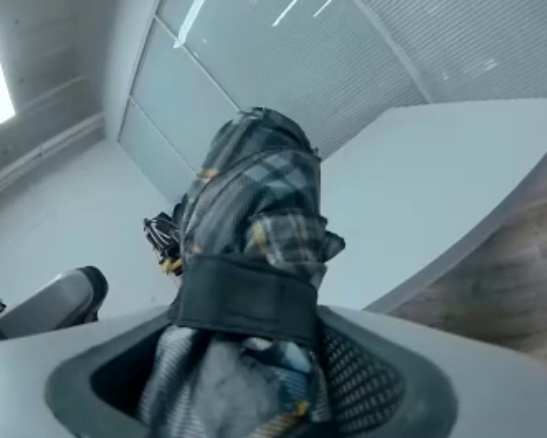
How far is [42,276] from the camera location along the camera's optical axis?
222.3 cm

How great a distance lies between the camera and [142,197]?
308.1 centimetres

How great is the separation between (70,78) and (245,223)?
379.0 cm

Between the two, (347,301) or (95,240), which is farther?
(95,240)

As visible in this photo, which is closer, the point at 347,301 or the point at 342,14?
the point at 347,301

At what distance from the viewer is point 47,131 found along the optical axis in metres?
2.279

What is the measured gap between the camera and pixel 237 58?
4.629 feet

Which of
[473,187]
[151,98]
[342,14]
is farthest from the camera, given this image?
[151,98]

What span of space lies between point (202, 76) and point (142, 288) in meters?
2.592

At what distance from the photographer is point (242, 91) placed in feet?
5.185

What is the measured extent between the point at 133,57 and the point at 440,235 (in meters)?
2.522

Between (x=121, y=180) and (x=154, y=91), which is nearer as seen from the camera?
(x=154, y=91)

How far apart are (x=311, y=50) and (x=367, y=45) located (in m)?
0.312

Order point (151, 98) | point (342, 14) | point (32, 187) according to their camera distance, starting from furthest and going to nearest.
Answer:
point (32, 187)
point (151, 98)
point (342, 14)

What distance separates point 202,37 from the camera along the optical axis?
4.567 feet

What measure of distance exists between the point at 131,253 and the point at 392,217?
3158 mm

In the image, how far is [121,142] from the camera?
288.2cm

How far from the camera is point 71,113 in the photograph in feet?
8.172

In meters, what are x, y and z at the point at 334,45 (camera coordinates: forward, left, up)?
(1.111, -0.342, 0.903)

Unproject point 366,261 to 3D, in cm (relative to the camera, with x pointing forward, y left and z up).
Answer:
(48.1, -17.9, -8.6)

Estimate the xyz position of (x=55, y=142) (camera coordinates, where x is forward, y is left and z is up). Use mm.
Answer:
(2130, 2450, 769)

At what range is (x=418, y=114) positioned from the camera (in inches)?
32.97

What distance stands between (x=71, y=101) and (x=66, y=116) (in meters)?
0.222
